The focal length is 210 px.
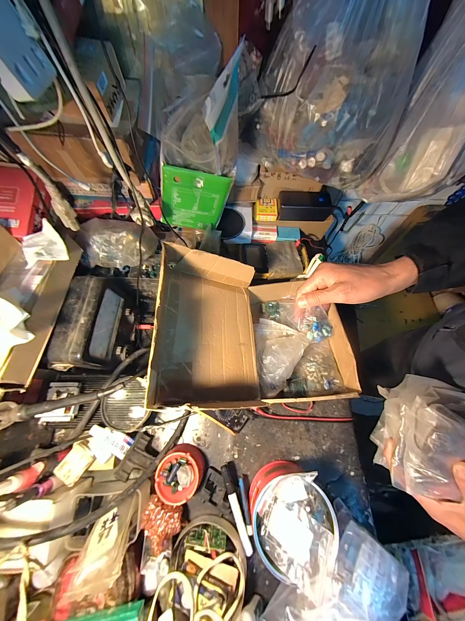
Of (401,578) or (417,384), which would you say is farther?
(401,578)

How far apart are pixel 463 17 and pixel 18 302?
2.405ft

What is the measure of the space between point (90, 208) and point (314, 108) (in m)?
0.494

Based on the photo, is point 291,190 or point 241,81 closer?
point 241,81

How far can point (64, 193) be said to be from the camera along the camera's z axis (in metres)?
0.484

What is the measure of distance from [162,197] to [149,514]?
56.0cm

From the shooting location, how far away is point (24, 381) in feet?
0.946

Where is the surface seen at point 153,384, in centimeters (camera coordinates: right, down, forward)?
(-11.8, 11.1, 31.1)

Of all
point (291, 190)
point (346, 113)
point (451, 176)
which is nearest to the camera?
point (346, 113)

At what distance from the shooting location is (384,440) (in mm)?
323

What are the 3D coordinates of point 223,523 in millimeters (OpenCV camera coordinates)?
(-17, 383, 375)

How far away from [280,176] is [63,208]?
446mm

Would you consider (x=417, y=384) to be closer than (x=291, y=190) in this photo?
Yes

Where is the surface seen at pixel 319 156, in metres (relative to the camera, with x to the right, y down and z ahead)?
(0.145, -0.257, 0.347)

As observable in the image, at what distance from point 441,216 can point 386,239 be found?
642 mm

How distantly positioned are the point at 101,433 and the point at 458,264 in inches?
23.92

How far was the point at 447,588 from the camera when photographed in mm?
458

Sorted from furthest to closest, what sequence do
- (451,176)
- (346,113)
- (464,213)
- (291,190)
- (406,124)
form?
(291,190)
(451,176)
(406,124)
(346,113)
(464,213)

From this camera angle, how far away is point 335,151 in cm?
34.4

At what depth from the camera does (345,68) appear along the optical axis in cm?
27.6

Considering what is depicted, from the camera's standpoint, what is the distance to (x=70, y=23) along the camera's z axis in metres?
0.277

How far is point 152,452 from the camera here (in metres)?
0.422

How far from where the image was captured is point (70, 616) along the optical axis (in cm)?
30.5
